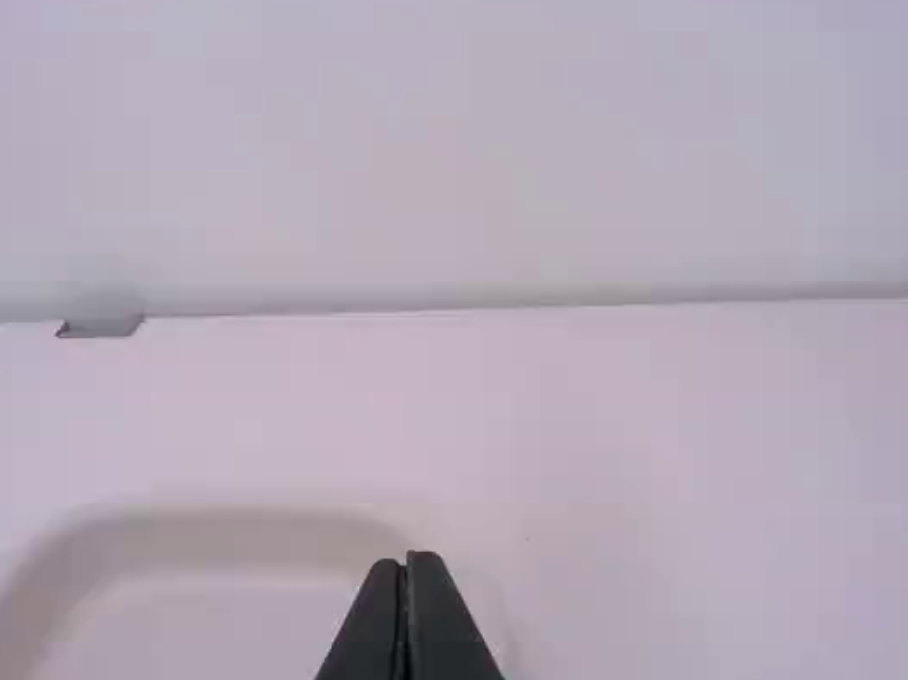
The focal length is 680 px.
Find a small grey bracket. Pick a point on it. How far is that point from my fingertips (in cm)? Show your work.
Where the fingertips would meet: at (408, 593), depth ≈ 9.5 cm
Small grey bracket: at (110, 326), depth ≈ 57.2 cm
Ahead = object depth − fingertip depth = 57.2 − 9.5 = 47.7 cm
Right of the fingertips ≈ -24.8 cm
Down from the fingertips ≈ -5.0 cm
Total distance = √(ahead² + right² + down²) = √(47.7² + (-24.8)² + (-5.0)²) = 54.0 cm
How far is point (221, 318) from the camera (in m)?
0.578
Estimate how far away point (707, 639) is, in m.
0.305
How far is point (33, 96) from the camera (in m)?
0.506
